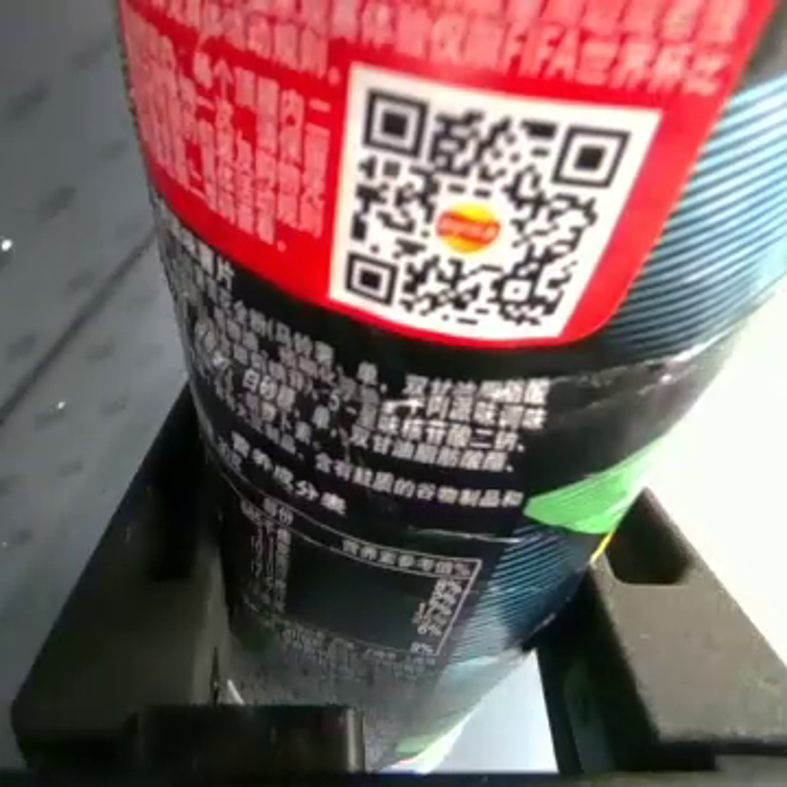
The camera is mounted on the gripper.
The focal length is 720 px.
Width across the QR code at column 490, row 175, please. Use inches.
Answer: 0.6in.
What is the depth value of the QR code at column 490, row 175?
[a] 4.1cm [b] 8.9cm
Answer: [a] 4.1cm
